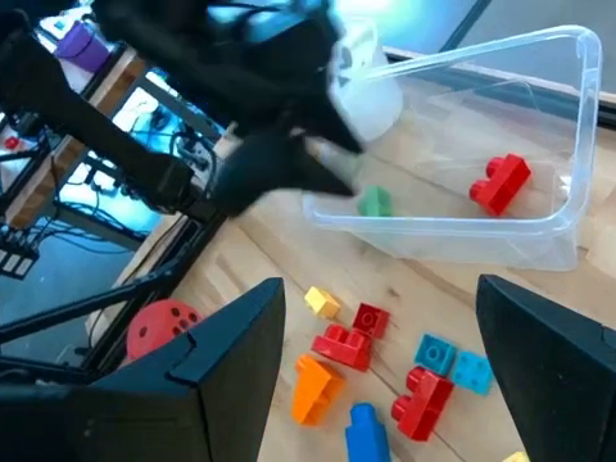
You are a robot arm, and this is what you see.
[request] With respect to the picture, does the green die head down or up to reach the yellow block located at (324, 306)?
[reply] Down
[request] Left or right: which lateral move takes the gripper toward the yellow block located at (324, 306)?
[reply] Left
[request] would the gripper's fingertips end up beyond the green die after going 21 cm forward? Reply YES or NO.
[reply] NO
